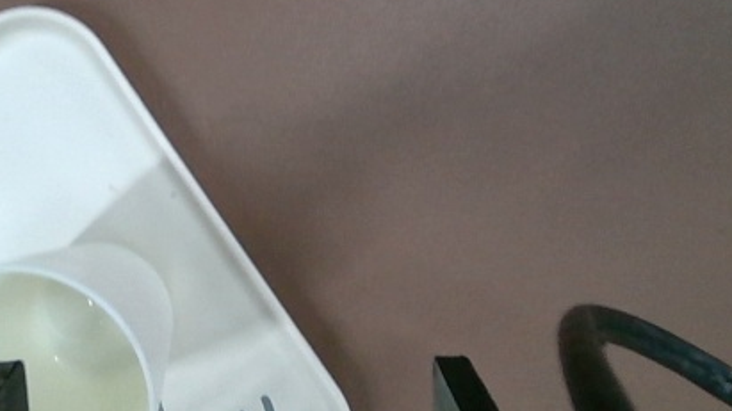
If I nudge the gripper to the left, will it move toward the cup @ column 95, row 360?
[A] No
[B] Yes
Answer:
[B] Yes
Should the gripper move to the right or to the left in order to line up with the tray @ column 15, row 146?
[A] right
[B] left
Answer:
[B] left
Vertical direction only, in the image: which way is the tray @ column 15, row 146 from the cup @ column 95, row 360, up or down?
[A] up
[B] down
Answer:
[A] up
